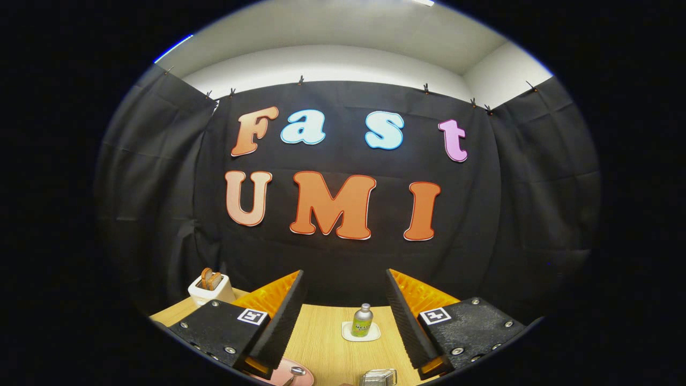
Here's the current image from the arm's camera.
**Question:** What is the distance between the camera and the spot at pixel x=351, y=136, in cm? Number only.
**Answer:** 75.8

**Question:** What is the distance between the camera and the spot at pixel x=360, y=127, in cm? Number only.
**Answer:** 75.9

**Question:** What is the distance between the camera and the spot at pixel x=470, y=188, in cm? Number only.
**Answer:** 74.5

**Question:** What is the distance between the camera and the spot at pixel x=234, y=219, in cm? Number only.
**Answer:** 77.5

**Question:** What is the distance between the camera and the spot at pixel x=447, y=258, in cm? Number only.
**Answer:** 73.7

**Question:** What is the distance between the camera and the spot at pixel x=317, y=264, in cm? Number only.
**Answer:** 74.4

